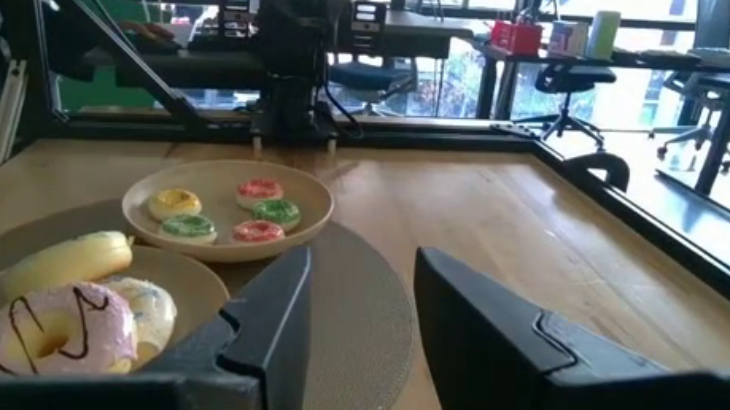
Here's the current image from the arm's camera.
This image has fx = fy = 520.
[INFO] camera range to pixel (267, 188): 53.2 centimetres
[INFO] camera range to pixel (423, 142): 76.6 centimetres
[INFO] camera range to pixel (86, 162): 60.9 centimetres
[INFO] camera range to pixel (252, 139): 71.3 centimetres
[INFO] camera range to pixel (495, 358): 7.2 centimetres
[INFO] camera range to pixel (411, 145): 76.4 centimetres
